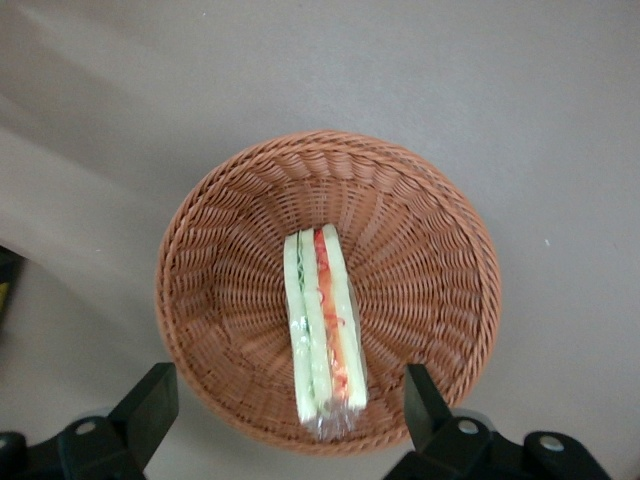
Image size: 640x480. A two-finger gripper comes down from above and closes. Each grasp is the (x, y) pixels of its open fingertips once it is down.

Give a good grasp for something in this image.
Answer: [[269, 352], [383, 342]]

